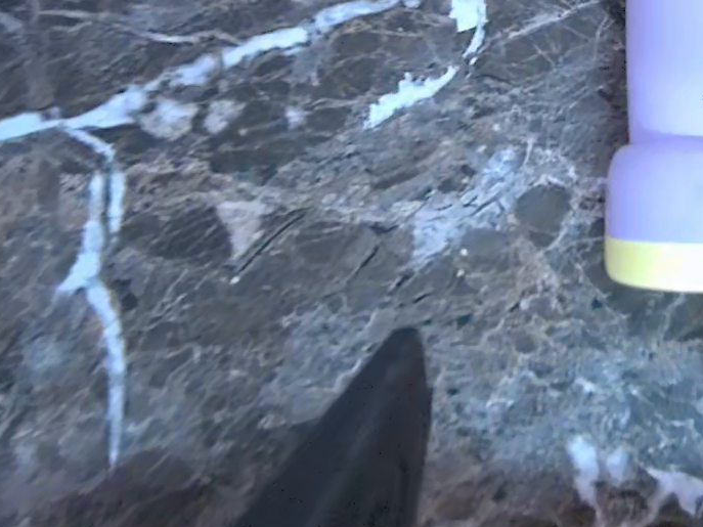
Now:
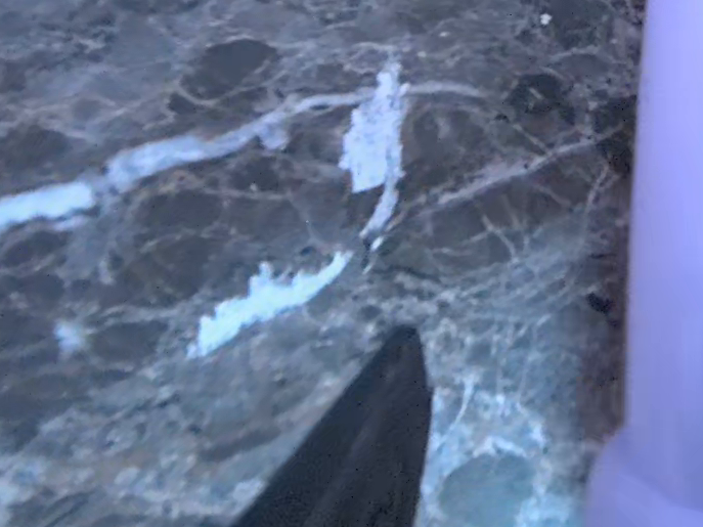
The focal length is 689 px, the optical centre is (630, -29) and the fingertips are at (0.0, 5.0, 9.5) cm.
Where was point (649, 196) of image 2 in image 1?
out of view
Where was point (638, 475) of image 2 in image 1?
[635, 143]
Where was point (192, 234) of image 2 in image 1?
[365, 57]
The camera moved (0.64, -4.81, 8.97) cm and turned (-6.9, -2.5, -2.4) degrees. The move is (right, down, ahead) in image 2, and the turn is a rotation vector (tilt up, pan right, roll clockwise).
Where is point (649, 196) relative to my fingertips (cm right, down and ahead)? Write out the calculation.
Match in image 1: out of view, so can't triangulate
Depth ≈ 10.1 cm
Right of the camera ≈ 0.3 cm
Down from the camera ≈ 3.1 cm
Offset = (right, down, depth) - fingertips = (0.3, 3.1, 10.1) - (0.0, 5.0, 9.5) = (0.3, -1.9, 0.6) cm
If I closed now, would that point be between the fingertips? maybe
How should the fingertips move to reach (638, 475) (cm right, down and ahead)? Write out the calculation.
Match in image 1: (635, 143)
Lens distortion: small
Corrected for the turn = (635, 143) rotated by (6.9, 2.5, 2.4) degrees = (659, 58)
Parallax in y = 58 - 475 = -417 px
Pixels from centre = 58 - (-29) = 87 px
Depth = (focal length × move down - pixels from centre × move ahead) / parallax = (689 × (-4.81) - 87 × 8.97) / (-417) = (-3314.09 - 780.39) / (-417) = -4094.48 / (-417) = 9.8 cm
Right of the camera ≈ 0.1 cm
Down from the camera ≈ 6.7 cm
Offset = (right, down, depth) - fingertips = (0.1, 6.7, 9.8) - (0.0, 5.0, 9.5) = (0.1, 1.7, 0.3) cm
If I closed now, would that point be between the fingertips? maybe
